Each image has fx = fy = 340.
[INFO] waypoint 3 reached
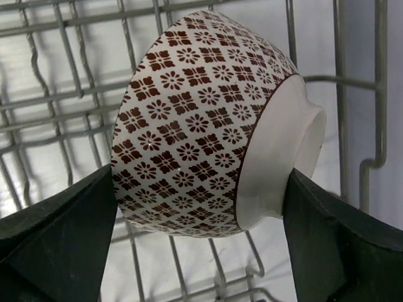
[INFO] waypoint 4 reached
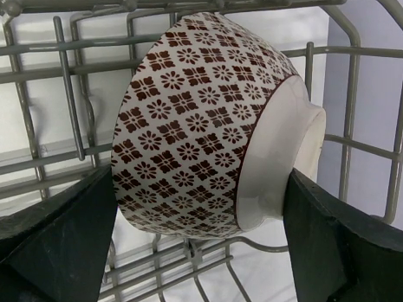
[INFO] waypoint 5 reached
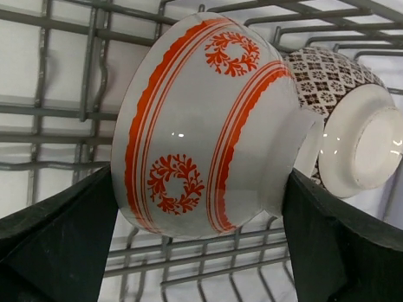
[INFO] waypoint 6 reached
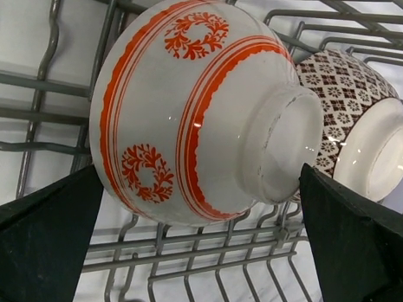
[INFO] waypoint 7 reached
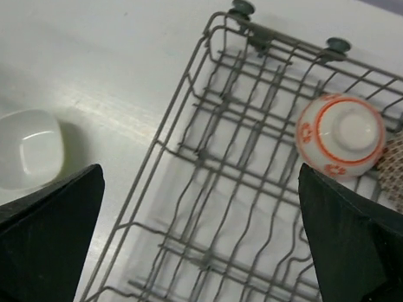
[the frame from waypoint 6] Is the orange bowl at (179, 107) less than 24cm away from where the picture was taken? yep
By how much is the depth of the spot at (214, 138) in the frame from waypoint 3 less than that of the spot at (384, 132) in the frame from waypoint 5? 7.8cm
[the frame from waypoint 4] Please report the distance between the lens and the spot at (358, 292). 7.0cm
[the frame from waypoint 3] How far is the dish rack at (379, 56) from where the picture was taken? 17.4cm
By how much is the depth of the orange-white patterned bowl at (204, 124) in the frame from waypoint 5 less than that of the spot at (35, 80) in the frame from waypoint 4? 4.5cm
